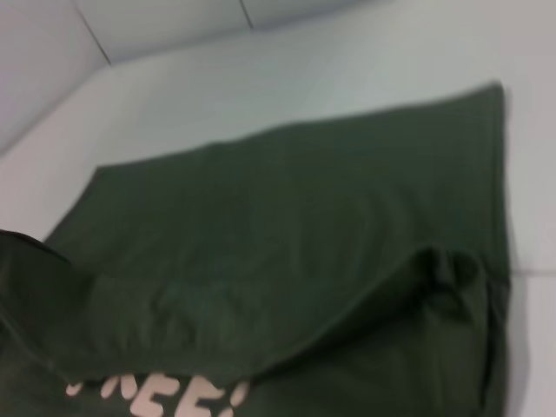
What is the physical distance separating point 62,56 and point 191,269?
75.7 cm

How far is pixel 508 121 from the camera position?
0.47 metres

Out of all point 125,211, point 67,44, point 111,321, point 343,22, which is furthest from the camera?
point 67,44

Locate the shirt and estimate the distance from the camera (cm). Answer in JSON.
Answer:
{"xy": [287, 225], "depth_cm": 47.3}

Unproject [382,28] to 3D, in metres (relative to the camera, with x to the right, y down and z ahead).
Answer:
(0.139, -0.255, 0.743)

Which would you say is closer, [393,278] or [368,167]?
[393,278]

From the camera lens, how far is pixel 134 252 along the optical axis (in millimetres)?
532

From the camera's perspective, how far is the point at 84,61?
1093 millimetres

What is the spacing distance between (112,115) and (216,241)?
0.48 m

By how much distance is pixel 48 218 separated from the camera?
67.0cm

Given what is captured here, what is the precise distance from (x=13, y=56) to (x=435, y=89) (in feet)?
2.52

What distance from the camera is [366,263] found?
1.310 feet

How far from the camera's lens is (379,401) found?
30.8 centimetres

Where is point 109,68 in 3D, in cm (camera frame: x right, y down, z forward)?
(-36.4, -29.8, 111.5)

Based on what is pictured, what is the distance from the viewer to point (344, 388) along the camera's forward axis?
32.4cm

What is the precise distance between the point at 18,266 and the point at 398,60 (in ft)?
1.55

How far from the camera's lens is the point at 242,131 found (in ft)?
2.15

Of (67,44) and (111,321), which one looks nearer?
(111,321)
